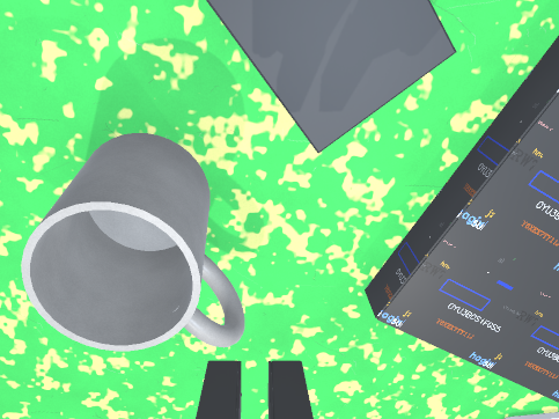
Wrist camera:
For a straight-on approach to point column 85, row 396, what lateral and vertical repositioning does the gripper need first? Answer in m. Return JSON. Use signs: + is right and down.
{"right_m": -0.111, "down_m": 0.147}
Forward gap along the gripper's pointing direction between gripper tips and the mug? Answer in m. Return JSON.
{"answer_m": 0.133}
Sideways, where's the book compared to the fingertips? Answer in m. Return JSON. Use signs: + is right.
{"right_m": 0.136}
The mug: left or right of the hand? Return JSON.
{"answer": "left"}
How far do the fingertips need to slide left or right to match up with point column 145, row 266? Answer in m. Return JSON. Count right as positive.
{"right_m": -0.056}
